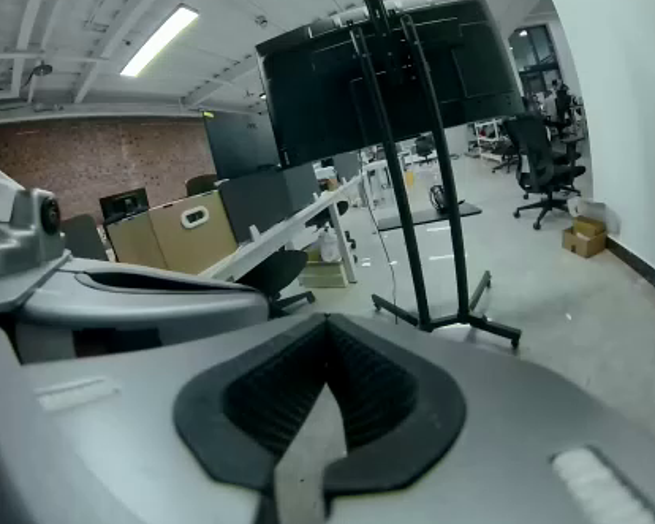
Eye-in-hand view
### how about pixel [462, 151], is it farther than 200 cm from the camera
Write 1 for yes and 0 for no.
1

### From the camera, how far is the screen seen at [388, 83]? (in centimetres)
Approximately 78.3 cm.

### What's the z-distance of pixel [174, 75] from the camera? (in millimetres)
Roughly 2285 mm.

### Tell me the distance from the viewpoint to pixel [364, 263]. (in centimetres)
Looks like 217.9 cm.

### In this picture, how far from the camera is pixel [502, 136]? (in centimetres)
I'd estimate 355.5 cm.

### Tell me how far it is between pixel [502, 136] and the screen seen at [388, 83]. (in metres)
The distance is about 4.478 m.

